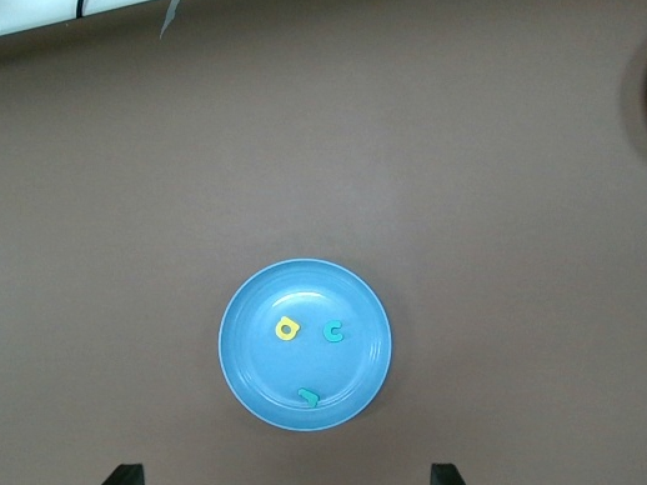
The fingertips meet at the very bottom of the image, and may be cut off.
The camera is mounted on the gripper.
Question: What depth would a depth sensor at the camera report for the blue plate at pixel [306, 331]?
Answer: 57.0 cm

